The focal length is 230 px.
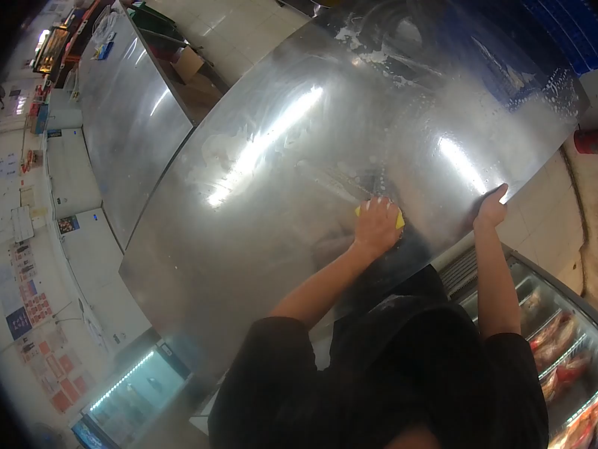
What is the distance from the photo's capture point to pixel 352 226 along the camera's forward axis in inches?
19.94

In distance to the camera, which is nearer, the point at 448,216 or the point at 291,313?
the point at 291,313

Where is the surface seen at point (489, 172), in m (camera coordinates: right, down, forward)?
(0.424, -0.122, 0.376)

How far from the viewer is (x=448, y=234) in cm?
44.9

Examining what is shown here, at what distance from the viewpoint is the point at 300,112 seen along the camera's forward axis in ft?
1.632

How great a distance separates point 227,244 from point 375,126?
46.8cm

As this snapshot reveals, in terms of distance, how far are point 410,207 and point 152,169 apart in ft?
2.576

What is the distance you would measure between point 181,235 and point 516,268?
57.94 inches

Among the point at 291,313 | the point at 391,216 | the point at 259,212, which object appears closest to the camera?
the point at 291,313

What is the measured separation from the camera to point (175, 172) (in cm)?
63.0

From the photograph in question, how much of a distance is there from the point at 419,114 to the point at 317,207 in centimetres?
31.4

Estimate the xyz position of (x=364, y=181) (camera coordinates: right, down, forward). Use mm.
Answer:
(141, -93, 476)

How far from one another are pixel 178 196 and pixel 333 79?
0.541 meters

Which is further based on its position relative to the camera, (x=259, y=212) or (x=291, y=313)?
(x=259, y=212)

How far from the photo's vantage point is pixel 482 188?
0.395 meters

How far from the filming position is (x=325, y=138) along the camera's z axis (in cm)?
48.3

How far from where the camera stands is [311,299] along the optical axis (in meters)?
0.375

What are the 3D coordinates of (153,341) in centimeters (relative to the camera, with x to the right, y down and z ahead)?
(-155.2, 119.3, 180.6)

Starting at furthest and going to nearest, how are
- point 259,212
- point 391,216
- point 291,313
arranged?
1. point 259,212
2. point 391,216
3. point 291,313

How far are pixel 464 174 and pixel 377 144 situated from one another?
211 mm

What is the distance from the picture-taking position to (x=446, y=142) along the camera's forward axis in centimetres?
39.7

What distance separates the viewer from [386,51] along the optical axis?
1.268 ft
